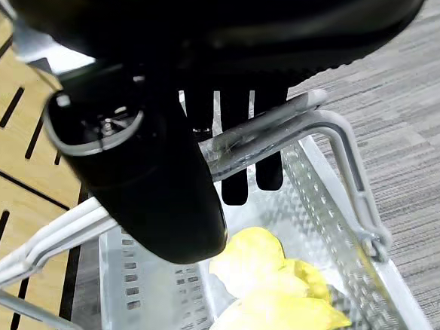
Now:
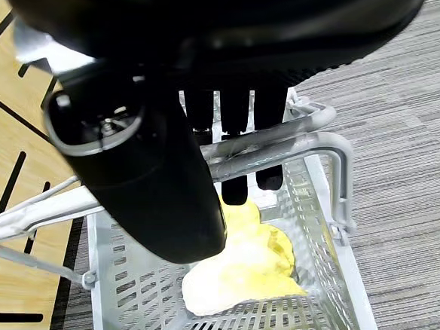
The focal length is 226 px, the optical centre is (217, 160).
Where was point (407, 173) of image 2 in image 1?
[421, 195]
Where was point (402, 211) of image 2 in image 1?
[423, 238]
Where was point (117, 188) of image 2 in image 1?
on the gripper
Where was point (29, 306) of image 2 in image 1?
out of view
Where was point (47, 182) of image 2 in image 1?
hidden
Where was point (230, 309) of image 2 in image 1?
out of view
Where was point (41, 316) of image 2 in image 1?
out of view
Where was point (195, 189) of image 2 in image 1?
on the gripper
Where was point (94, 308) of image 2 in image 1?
out of view
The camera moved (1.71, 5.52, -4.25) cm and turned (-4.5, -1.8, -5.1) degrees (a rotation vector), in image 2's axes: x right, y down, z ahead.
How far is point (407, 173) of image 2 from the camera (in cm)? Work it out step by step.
Match in image 1: (421, 195)
Lens distortion: small
Without the rotation = (421, 195) rotated by (4.5, 1.8, 5.1) degrees = (428, 196)
Disparity in y = 196 - 173 = 23 px
Pixels from centre = 196 - 160 = 36 px
Depth = (focal length * move down - pixels from centre * move ahead) / disparity = (226 * 5.52 - 36 * (-4.25)) / 23 = (1247.52 - (-153)) / 23 = 1400.52 / 23 = 60.9 cm
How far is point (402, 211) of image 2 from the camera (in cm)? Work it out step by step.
Match in image 1: (423, 238)
Lens distortion: small
Without the rotation = (423, 238) rotated by (4.5, 1.8, 5.1) degrees = (423, 239)
Disparity in y = 239 - 211 = 28 px
Pixels from centre = 239 - 160 = 79 px
Depth = (focal length * move down - pixels from centre * move ahead) / disparity = (226 * 5.52 - 79 * (-4.25)) / 28 = (1247.52 - (-335.75)) / 28 = 1583.27 / 28 = 56.5 cm
